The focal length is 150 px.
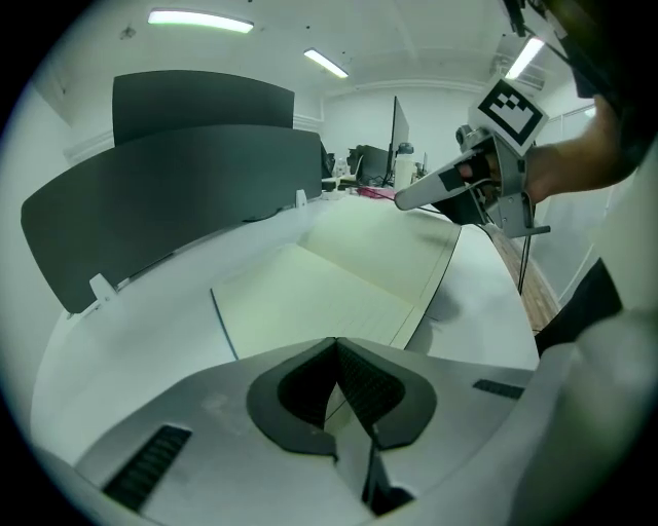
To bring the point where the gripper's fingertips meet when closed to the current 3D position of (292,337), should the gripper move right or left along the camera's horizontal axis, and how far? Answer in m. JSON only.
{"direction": "left", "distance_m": 0.044}

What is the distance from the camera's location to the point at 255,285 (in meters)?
0.18

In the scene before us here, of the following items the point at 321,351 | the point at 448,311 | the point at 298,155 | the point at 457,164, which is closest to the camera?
the point at 321,351

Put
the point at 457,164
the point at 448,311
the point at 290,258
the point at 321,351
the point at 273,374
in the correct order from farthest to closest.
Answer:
the point at 290,258 → the point at 448,311 → the point at 457,164 → the point at 321,351 → the point at 273,374

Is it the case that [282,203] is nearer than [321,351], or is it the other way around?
[321,351]

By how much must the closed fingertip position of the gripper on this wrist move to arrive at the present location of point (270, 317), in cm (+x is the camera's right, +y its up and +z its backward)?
(-7.1, -0.2, -3.8)

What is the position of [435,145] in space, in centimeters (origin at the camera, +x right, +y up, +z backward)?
(217.9, 251.2, -246.9)

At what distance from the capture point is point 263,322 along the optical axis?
5.66 inches

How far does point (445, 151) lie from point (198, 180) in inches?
160.75

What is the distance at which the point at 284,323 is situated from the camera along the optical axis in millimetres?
143

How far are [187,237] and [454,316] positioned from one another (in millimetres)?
490

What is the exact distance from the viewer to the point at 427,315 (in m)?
0.15

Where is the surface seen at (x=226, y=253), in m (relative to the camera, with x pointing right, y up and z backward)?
(-0.205, 0.020, -0.268)

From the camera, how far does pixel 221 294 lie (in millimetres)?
174

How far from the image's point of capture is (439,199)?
0.14m

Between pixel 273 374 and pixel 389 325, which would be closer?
pixel 273 374

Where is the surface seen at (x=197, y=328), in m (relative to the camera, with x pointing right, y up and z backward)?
(-0.149, -0.072, -0.133)

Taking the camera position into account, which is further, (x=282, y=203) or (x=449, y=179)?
(x=282, y=203)

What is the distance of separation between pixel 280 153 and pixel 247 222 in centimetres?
22.1

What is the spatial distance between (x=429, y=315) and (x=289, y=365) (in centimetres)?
14.9

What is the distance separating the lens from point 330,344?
0.10 meters

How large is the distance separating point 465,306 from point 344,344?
0.542 feet

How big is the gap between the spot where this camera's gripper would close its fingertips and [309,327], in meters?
0.04

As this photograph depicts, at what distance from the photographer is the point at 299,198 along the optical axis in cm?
49.7

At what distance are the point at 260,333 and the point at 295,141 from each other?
1.708 ft

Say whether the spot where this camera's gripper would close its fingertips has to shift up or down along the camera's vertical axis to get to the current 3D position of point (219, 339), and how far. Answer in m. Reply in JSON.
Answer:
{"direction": "down", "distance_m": 0.023}

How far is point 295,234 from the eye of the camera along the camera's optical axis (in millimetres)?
326
